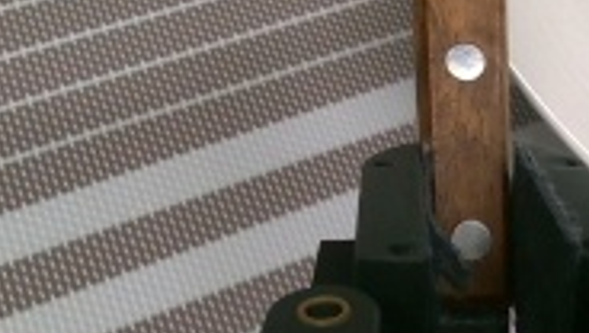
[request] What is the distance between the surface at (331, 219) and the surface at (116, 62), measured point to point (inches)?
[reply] I get 2.6 inches.
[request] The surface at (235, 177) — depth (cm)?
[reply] Close to 17.2 centimeters.
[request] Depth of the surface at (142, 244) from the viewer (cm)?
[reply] It's about 16.7 centimeters away.
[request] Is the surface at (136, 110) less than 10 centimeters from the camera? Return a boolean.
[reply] False
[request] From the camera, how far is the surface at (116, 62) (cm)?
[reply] 18.2 centimeters from the camera.
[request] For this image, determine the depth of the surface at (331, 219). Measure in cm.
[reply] The depth is 16.9 centimeters.
